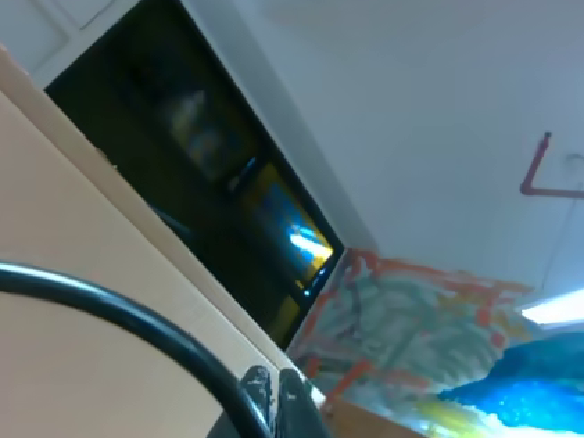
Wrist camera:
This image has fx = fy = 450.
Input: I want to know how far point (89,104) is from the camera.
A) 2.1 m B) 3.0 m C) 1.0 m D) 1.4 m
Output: A
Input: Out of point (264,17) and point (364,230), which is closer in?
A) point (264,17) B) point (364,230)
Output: A
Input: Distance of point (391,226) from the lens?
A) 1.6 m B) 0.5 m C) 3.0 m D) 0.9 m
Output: C
